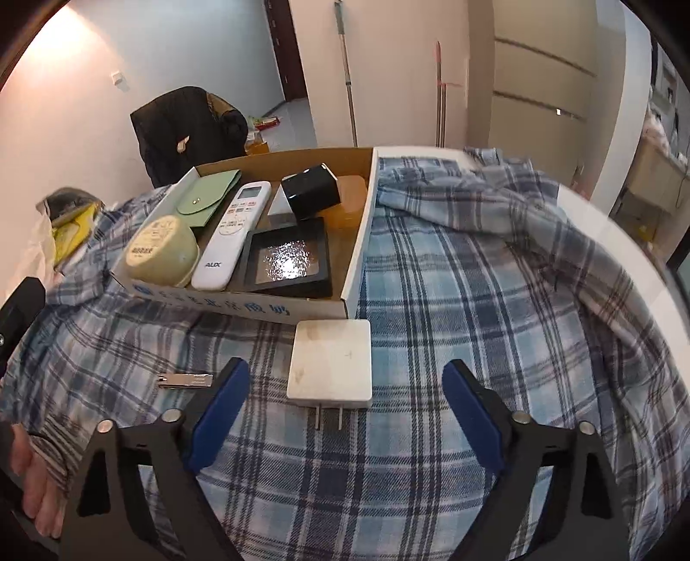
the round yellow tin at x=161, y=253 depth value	7 inches.
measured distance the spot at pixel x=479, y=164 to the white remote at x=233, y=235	12 inches.
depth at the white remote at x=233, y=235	9 inches.
